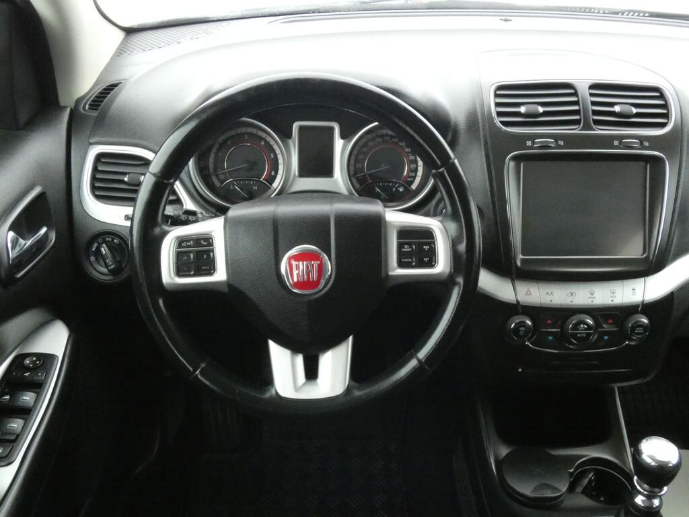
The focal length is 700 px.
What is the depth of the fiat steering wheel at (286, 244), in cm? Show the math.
Edge pixels: (131, 244), (482, 244)
Real size ≈ 39.6 cm
Apparent size = 482 - 131 = 351 px
Depth = focal length × real size / apparent size = 700 × 39.6 / 351 = 79.0 cm
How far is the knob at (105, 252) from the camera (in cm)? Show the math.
Edge pixels: (107, 232), (107, 277)
Real size ≈ 6.1 cm
Apparent size = 277 - 232 = 45 px
Depth = focal length × real size / apparent size = 700 × 6.1 / 45 = 94.9 cm
